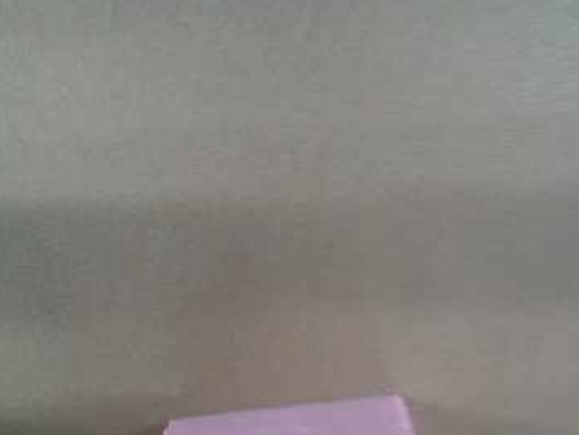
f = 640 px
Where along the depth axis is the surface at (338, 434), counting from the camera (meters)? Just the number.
0.150
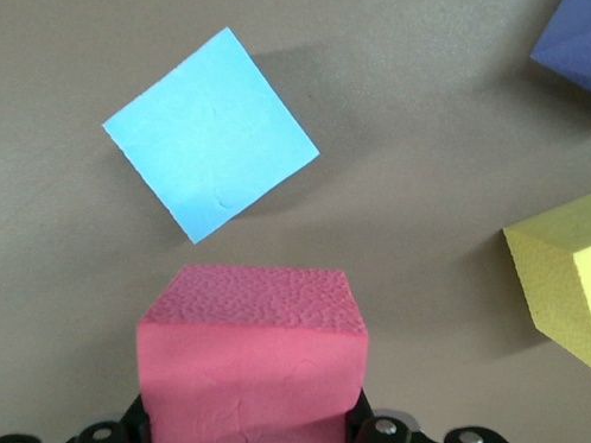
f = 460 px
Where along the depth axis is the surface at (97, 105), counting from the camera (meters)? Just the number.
0.227
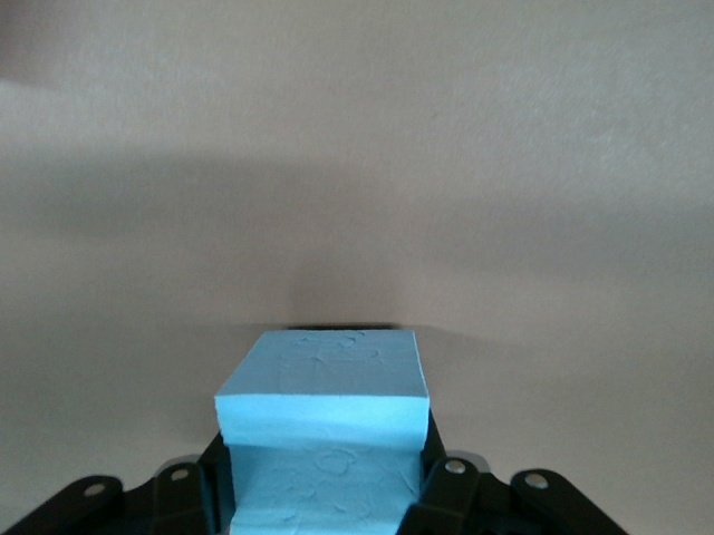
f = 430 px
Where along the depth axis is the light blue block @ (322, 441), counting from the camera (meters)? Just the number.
0.121
